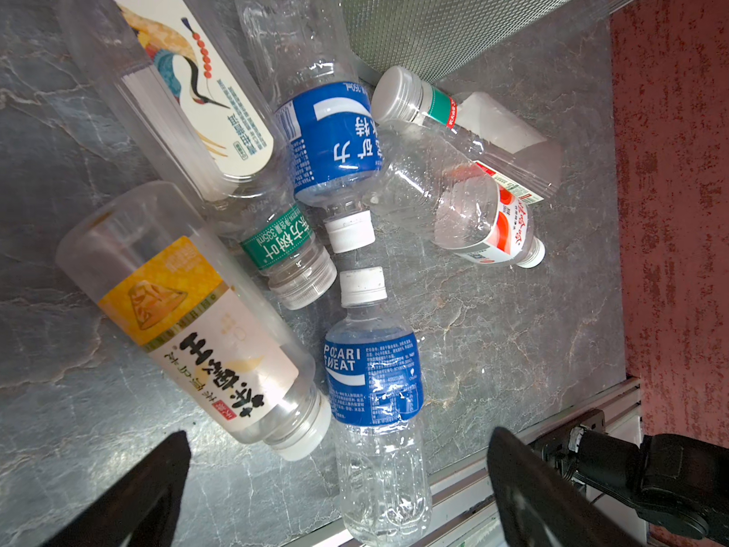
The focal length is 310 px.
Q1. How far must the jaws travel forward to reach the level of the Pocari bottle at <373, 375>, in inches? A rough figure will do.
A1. 3in

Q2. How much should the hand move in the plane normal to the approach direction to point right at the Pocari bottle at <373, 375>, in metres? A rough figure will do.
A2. right: 0.02m, then down: 0.05m

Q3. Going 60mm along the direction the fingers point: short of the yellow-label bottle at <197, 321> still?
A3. no

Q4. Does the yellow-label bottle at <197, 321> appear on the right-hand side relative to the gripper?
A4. no

